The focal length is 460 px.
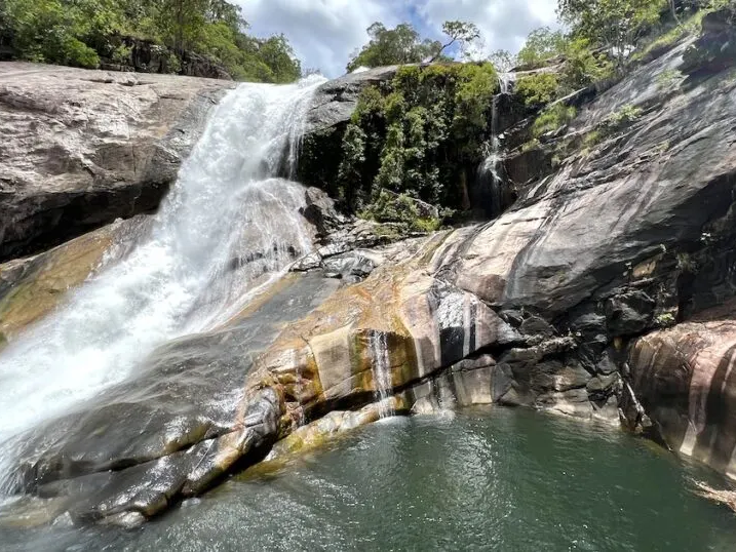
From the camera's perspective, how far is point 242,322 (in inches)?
536

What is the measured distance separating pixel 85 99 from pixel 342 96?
10818 mm

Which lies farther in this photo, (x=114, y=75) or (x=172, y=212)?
(x=114, y=75)

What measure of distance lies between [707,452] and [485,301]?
626 cm

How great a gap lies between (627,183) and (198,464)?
38.9ft

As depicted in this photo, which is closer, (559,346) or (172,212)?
(559,346)

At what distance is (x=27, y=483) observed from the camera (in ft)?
28.1

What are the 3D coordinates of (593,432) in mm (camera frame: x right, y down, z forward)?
(5157, 3566, 9885)

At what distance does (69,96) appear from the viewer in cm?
1979

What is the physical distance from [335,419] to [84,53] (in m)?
24.8

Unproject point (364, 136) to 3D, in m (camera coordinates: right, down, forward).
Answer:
(-0.04, -6.72, 22.29)

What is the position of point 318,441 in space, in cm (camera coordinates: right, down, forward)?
(-103, 367, 1032)

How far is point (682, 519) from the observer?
6.59m

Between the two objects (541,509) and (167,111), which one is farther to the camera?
(167,111)

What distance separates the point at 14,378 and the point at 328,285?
27.8ft

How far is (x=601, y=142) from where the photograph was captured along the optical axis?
13.9 m

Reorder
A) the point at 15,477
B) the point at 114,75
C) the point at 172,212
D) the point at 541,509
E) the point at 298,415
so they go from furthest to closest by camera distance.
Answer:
1. the point at 114,75
2. the point at 172,212
3. the point at 298,415
4. the point at 15,477
5. the point at 541,509

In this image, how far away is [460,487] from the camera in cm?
798

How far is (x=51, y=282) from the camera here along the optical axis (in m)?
15.9

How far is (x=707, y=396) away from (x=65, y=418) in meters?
13.0

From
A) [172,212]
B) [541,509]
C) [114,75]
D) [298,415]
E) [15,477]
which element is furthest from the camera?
[114,75]

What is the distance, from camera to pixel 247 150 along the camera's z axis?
2206 centimetres

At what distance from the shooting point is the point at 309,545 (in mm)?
6710
